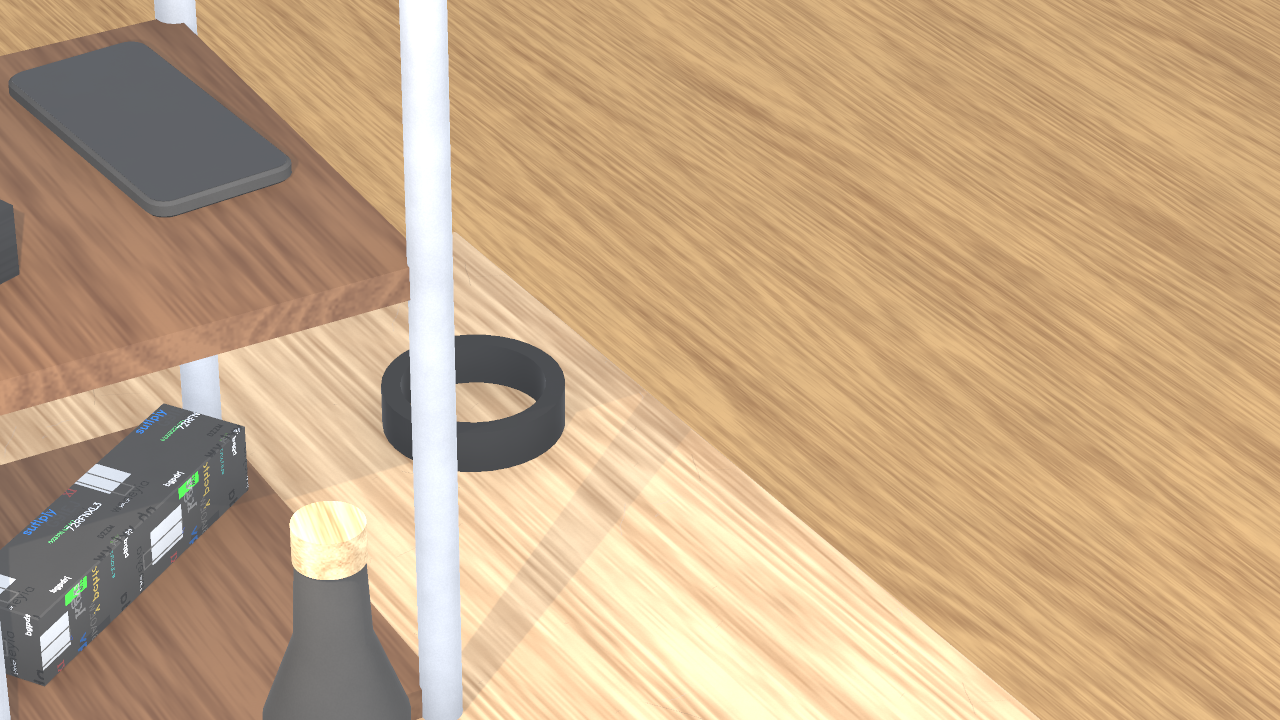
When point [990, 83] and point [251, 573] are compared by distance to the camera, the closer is point [251, 573].
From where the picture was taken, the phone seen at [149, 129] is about 1.63 metres away.
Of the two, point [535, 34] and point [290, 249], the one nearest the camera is point [290, 249].
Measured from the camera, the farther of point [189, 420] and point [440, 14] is point [189, 420].
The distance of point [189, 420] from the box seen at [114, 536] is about 0.10 metres.
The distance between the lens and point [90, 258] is 1.55 metres.
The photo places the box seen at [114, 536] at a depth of 1.70 metres.
